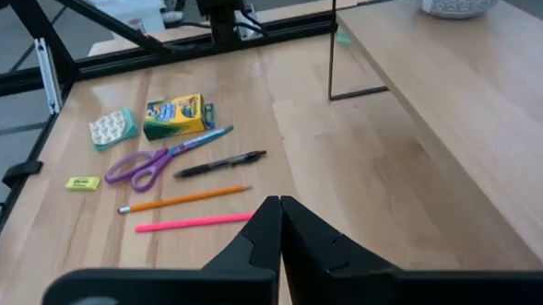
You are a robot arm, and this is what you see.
1. What horizontal-and-vertical displacement aligns the gripper with the pink pencil @ (x=194, y=223)? A rough figure will do.
Correction is 80 millimeters left and 157 millimeters down.
2. Given the gripper's current pointing direction, how far ahead of the fingertips is the pink pencil @ (x=194, y=223)? A rough figure will do.
Approximately 227 millimeters.
